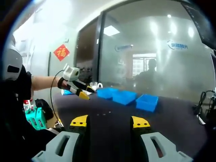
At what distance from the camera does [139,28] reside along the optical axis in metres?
0.602

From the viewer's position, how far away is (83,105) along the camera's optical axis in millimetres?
391

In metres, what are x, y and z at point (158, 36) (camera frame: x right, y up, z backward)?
(0.480, 0.479, -0.492)

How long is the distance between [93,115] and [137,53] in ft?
2.316

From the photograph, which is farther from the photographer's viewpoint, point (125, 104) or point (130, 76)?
point (130, 76)

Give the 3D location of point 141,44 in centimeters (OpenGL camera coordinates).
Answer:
(31.8, 41.0, -63.6)

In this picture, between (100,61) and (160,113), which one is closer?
(160,113)

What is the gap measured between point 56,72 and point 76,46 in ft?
2.873

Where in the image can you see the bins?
(125, 97)

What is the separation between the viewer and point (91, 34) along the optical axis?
1.204 metres

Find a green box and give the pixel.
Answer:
(33, 118)

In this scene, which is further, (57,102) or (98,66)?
(98,66)

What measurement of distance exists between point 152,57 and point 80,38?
5.827 ft

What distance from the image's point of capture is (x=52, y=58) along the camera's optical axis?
1.179 meters

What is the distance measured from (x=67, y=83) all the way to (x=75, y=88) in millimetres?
52

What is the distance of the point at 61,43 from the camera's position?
1251mm

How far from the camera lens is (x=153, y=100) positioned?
1.374 ft

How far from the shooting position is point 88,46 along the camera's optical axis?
1295 millimetres

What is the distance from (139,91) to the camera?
0.717 meters
